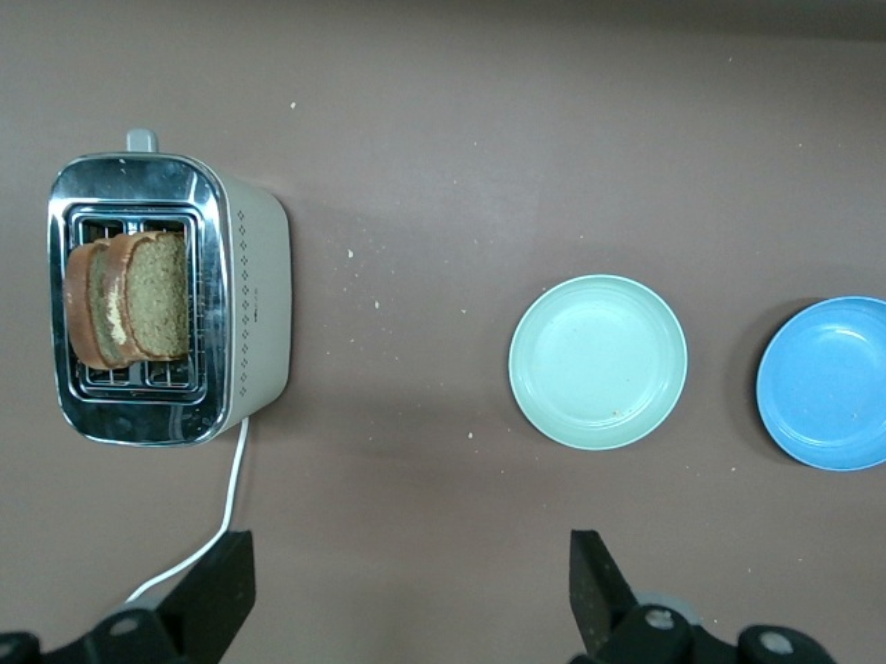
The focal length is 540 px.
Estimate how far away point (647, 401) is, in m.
0.62
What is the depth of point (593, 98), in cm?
59.3
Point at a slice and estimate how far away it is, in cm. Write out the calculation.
Pixel: (146, 277)
Opposite edges: (143, 233), (148, 359)
Size in the image = √((148 - 143)² + (359 - 233)²) = 126 px
True size ≈ 10.0 cm
Distance from the camera = focal length × true size / size in the image = 540 × 10.0 / 126 = 42.9 cm
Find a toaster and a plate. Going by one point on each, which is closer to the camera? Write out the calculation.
Toaster: at (180, 401), depth ≈ 45.5 cm
Plate: at (598, 346), depth ≈ 61.3 cm
Compare the depths: 45.5 < 61.3
Closer to the camera: toaster
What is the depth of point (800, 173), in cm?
59.4
